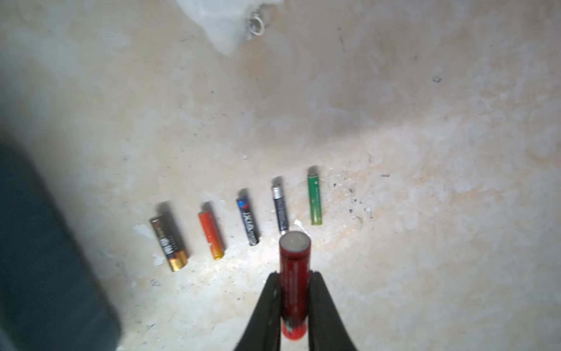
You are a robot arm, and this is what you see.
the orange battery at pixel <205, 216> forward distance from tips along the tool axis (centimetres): 7
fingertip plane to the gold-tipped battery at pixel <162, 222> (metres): 0.07
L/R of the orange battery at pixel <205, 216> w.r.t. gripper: left
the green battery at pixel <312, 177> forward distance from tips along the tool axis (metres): 0.09
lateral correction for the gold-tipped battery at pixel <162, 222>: left
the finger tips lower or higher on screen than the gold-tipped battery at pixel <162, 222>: lower
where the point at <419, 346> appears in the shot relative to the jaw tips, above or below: below
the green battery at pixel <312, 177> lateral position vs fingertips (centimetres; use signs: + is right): 2
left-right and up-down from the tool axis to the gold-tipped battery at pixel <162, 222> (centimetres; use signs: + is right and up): [-11, -2]
